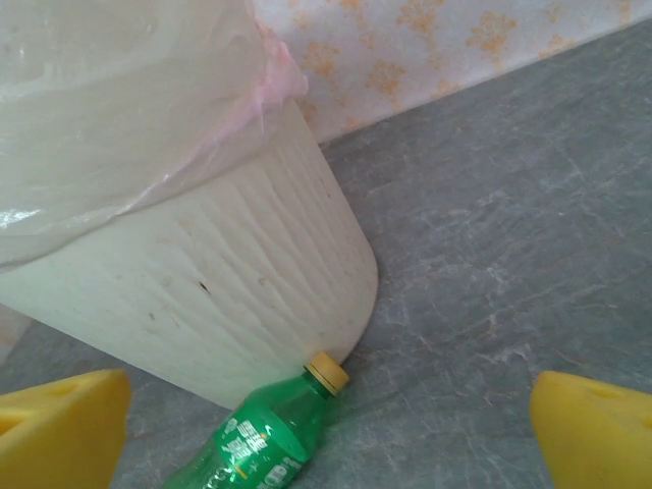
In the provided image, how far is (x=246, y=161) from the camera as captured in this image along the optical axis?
0.213 metres

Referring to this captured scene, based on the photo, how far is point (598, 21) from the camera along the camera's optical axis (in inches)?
18.69

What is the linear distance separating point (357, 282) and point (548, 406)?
23.8cm

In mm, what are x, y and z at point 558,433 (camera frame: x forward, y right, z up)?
(83, 48, -41)

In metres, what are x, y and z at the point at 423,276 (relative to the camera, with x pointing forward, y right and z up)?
(0.349, 0.082, -0.031)

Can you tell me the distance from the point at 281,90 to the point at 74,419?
0.643 ft

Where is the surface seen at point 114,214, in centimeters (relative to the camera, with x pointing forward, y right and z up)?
(17.7, -9.7, 1.2)

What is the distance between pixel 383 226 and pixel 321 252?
0.152m

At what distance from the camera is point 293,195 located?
0.249 m

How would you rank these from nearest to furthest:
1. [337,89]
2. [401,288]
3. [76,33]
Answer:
1. [76,33]
2. [401,288]
3. [337,89]

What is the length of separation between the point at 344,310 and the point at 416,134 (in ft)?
0.920

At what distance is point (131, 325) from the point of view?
8.84 inches

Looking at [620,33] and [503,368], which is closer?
[503,368]

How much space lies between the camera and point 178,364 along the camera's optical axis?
26.1 centimetres

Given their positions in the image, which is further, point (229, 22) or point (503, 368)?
point (503, 368)

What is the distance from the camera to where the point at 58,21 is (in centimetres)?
13.8

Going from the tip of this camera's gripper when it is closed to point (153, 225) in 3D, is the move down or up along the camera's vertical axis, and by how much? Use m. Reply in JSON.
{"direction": "up", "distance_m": 0.043}

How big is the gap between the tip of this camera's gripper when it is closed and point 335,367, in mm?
199

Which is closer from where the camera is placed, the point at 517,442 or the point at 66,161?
the point at 66,161

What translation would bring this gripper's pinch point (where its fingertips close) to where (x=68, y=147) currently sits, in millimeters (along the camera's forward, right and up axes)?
(59, -101, 71)

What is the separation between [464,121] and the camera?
0.468 metres

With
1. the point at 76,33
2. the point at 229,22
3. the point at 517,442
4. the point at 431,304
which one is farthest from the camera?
the point at 431,304

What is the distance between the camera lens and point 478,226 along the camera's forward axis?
0.357m

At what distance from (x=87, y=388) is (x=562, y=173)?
1.256 feet

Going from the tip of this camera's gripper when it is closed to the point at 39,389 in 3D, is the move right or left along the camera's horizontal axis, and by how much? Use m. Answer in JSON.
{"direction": "left", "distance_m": 0.059}

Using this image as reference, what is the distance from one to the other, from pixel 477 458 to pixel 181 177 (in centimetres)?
23.4

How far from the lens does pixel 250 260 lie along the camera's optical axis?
232mm
